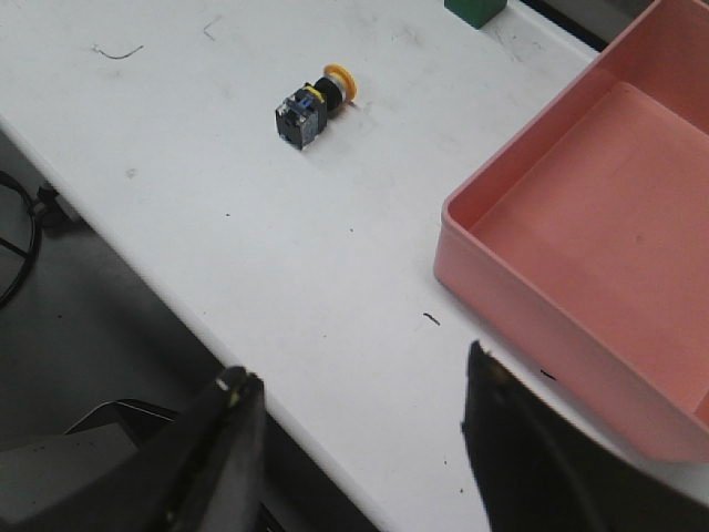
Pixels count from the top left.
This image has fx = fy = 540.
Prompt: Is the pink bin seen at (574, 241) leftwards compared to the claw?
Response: no

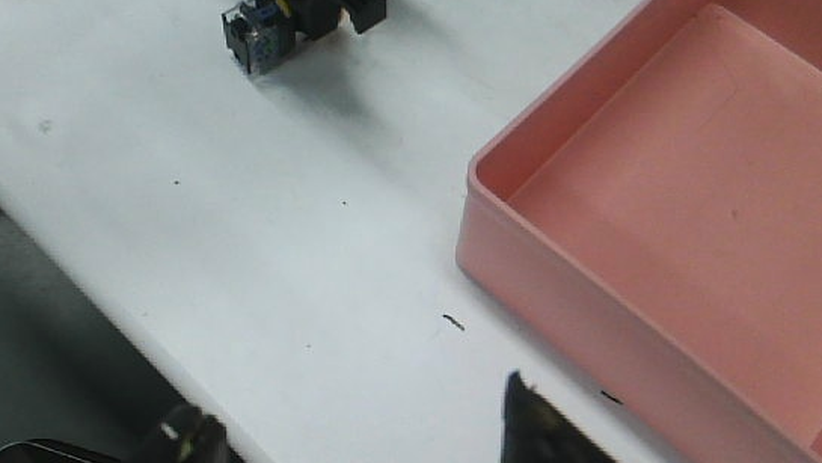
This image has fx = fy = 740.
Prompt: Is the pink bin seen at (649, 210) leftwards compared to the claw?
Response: no

